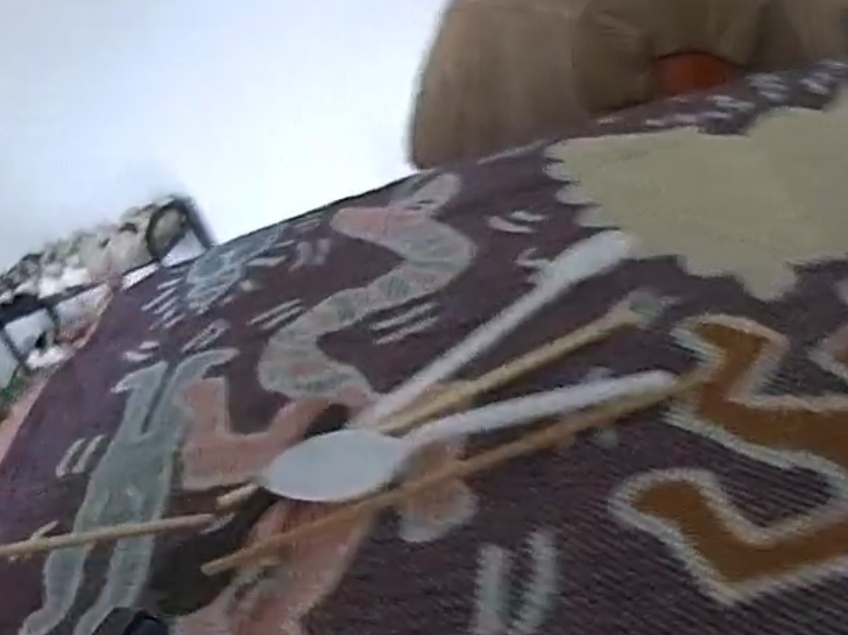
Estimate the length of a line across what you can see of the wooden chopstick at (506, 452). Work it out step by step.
Physical span ≈ 20.2 cm
Edges: (203, 571), (706, 375)
Span in pixels = sqrt((706 - 203)^2 + (571 - 375)^2) = 540 px
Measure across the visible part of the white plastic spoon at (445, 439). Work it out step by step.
Physical span ≈ 15.8 cm
Edges: (263, 485), (675, 382)
Span in pixels = sqrt((675 - 263)^2 + (485 - 382)^2) = 425 px
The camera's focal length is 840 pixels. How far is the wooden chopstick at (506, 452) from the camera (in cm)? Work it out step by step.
Distance = focal length * physical span / span in pixels = 840 * 20.2 / 540 = 31.4 cm
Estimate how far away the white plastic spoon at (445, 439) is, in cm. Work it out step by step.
Distance = focal length * physical span / span in pixels = 840 * 15.8 / 425 = 31.2 cm
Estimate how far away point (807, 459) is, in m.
0.25
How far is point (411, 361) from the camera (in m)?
0.38
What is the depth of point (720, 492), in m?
0.25
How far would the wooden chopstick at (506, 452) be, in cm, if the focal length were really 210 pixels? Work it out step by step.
Distance = focal length * physical span / span in pixels = 210 * 20.2 / 540 = 7.9 cm
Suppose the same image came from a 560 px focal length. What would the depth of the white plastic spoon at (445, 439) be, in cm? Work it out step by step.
Distance = focal length * physical span / span in pixels = 560 * 15.8 / 425 = 20.8 cm
